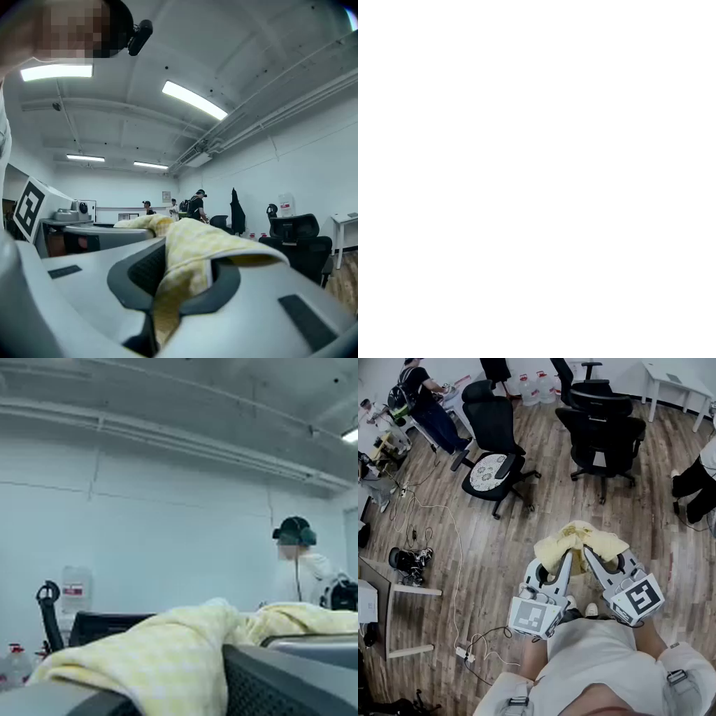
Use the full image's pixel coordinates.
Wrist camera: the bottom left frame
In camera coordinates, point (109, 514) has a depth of 2.59m.
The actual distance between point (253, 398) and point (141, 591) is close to 2.63m.
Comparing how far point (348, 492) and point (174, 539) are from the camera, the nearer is point (174, 539).
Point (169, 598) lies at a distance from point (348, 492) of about 3.14m.
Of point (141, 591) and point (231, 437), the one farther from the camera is point (231, 437).
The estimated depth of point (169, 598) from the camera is 2.66m.
